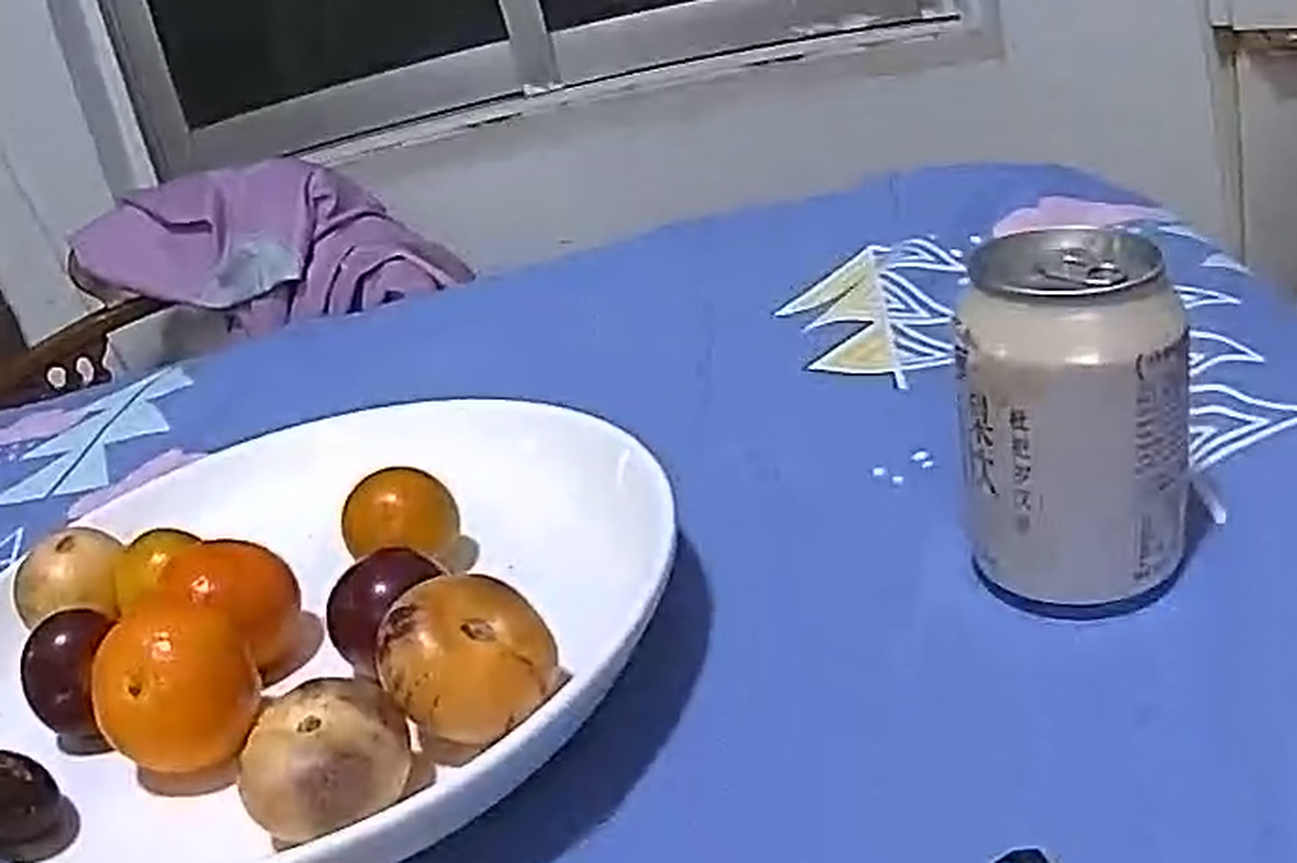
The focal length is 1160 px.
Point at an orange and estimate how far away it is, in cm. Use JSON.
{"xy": [177, 698], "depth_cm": 29.2}
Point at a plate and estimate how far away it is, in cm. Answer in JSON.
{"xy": [562, 494], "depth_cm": 38.0}
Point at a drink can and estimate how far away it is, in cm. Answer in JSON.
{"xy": [1072, 342], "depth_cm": 24.9}
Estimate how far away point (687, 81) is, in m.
1.326
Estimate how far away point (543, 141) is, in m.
1.386
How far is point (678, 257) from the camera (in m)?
0.600
